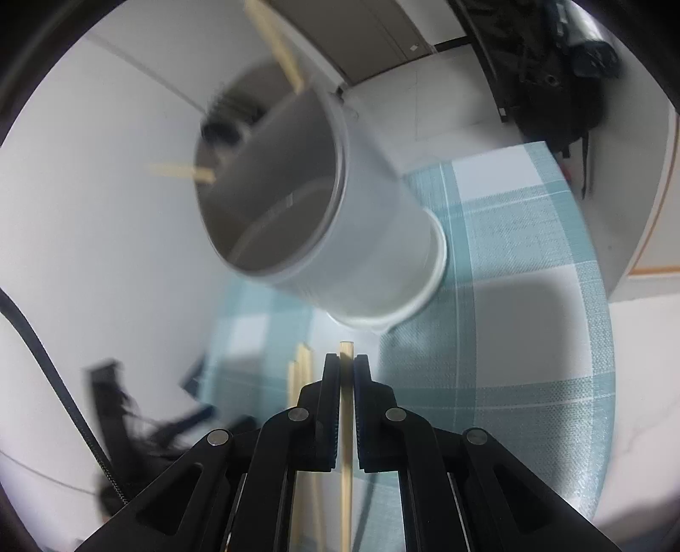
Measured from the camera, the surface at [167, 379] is 31.8 inches away.
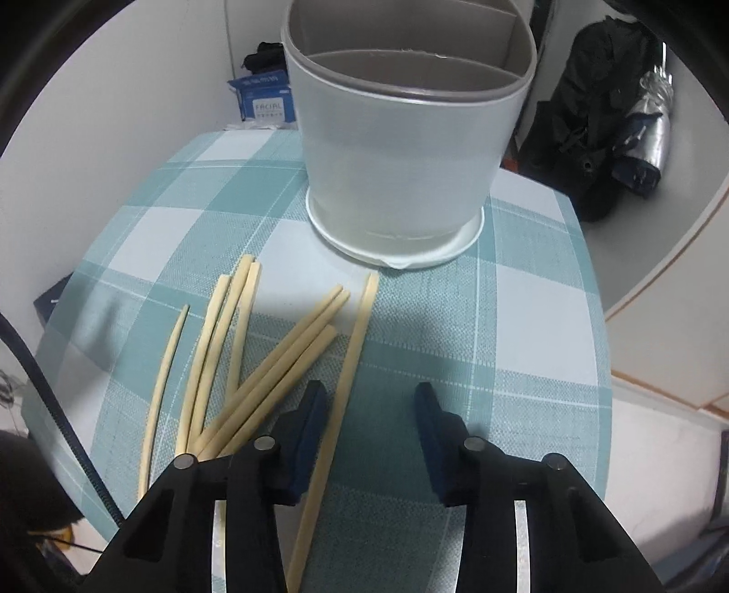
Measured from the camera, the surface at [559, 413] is 4.5 inches away.
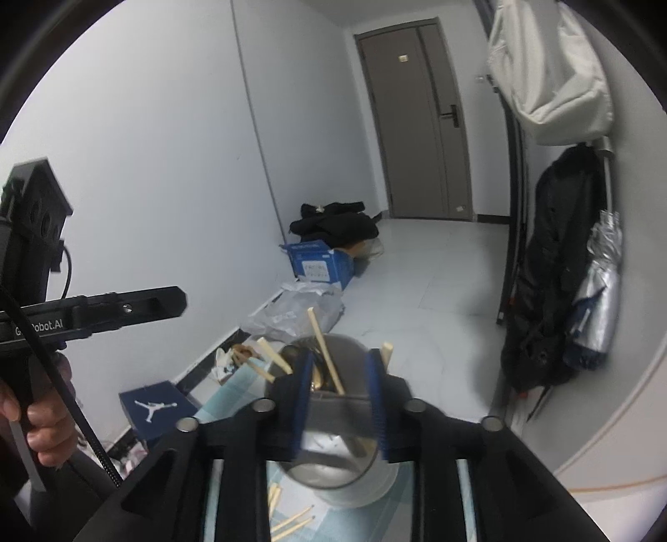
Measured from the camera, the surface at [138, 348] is 29.8 inches away.
